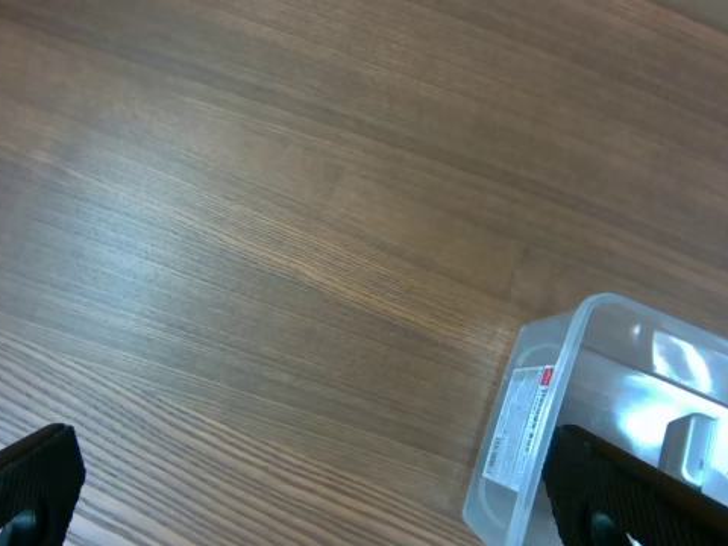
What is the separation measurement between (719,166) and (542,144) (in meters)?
0.169

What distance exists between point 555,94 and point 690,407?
287mm

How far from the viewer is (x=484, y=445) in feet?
1.248

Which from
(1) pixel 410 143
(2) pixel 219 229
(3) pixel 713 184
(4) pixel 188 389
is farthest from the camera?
(3) pixel 713 184

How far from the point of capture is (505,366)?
15.76 inches

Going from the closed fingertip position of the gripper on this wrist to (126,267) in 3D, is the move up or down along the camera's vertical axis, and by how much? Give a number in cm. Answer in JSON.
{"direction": "up", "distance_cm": 3.8}

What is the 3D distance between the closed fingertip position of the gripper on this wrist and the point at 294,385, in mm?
280

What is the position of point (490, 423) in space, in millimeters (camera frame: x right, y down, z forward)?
(96, 116, 386)

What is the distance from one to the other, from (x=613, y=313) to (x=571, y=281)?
9.2 centimetres

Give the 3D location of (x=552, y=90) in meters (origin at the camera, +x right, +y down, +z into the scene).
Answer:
(0.168, -0.164, 0.458)

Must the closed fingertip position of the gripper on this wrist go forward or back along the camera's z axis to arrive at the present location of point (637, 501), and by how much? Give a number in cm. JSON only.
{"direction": "back", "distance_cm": 2.1}

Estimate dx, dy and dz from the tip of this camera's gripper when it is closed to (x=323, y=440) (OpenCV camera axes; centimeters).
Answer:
(-2.0, 9.0, 26.9)

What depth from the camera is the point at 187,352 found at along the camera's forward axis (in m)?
0.356

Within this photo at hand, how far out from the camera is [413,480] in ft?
1.216

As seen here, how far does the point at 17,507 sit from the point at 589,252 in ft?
1.441

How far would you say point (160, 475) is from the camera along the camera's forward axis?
0.337 meters

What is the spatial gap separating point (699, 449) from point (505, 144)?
0.877ft

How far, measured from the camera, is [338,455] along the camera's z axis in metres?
0.364

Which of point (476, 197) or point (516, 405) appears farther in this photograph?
point (476, 197)

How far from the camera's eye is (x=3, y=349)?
1.090 feet

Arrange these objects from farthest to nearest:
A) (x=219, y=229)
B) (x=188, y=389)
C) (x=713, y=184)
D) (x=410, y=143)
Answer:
(x=713, y=184)
(x=410, y=143)
(x=219, y=229)
(x=188, y=389)

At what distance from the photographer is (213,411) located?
35.2cm

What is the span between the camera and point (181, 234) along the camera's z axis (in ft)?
1.220

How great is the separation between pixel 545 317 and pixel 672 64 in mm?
281

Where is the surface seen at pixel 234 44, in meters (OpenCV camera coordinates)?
(-0.111, -0.195, 0.411)

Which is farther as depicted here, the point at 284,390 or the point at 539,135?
the point at 539,135

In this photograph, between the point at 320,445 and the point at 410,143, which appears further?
the point at 410,143
